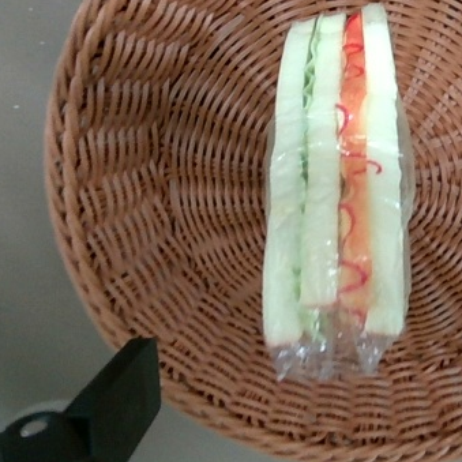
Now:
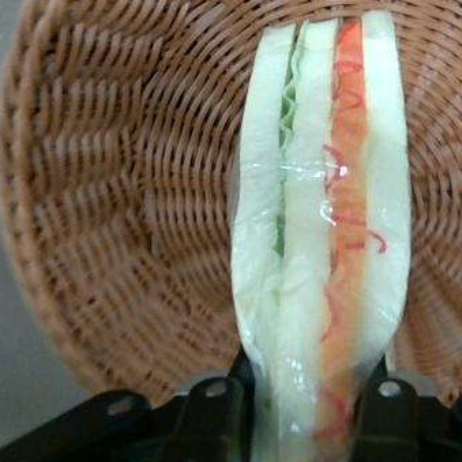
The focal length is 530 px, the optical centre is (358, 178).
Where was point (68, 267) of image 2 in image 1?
[105, 244]
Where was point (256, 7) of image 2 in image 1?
[271, 18]
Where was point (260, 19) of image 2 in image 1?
[275, 28]
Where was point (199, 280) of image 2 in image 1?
[217, 259]
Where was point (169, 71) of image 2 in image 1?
[194, 73]
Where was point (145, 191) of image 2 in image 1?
[170, 179]
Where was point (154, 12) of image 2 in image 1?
[183, 22]
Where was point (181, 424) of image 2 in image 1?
on the gripper
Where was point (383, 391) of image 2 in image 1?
on the gripper
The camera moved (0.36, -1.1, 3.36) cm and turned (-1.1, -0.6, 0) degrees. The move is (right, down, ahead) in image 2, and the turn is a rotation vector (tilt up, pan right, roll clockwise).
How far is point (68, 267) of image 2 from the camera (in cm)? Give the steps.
In image 1: (105, 244)
Lens distortion: small
Corrected for the turn = (105, 244) rotated by (1.1, 0.6, 0) degrees = (112, 233)
Shift in x = 112 - 68 = 44 px
Pixels from centre = 112 - 358 = -246 px
Depth = (focal length · move right - pixels from centre · move ahead) / shift = (530 · 0.36 - (-246) · 3.36) / 44 = (190.8 - (-826.56)) / 44 = 1017.36 / 44 = 23.1 cm
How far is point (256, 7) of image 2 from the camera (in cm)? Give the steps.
In image 1: (271, 18)
Lens distortion: small
Corrected for the turn = (271, 18) rotated by (1.1, 0.6, 0) degrees = (276, 7)
Shift in x = 276 - 256 = 20 px
Pixels from centre = 276 - 358 = -82 px
Depth = (focal length · move right - pixels from centre · move ahead) / shift = (530 · 0.36 - (-82) · 3.36) / 20 = (190.8 - (-275.52)) / 20 = 466.32 / 20 = 23.3 cm
